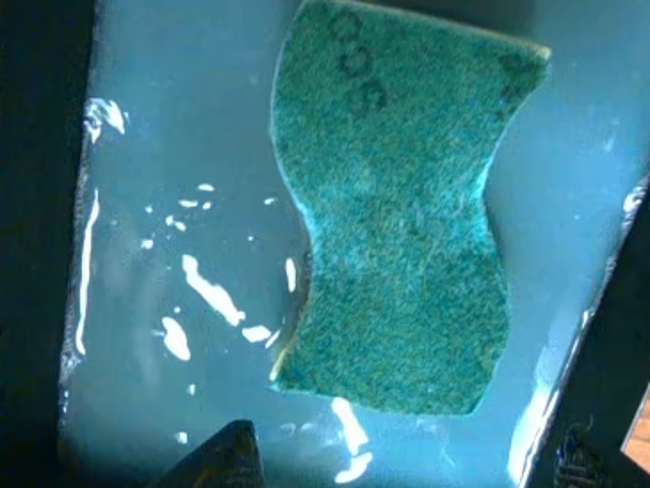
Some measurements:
Input: Give me the depth of the sponge at pixel <398, 221>. A rough figure will do. Tell me briefly.
Output: Roughly 170 mm.
Input: Give me the depth of pixel <291, 162>. A rough figure will do. Tell me briefly.
Output: Roughly 170 mm.
Input: Give me the depth of pixel <264, 105>. A rough figure will do. Tell me briefly.
Output: Roughly 180 mm.
Input: Give me the depth of pixel <351, 168>. A rough figure will do. Tell me briefly.
Output: Roughly 167 mm.
Input: Give me the depth of pixel <593, 195>. A rough figure will do. Tell me briefly.
Output: Roughly 184 mm.
Input: Give me the depth of pixel <25, 178>. A rough figure will do. Tell me briefly.
Output: Roughly 164 mm.
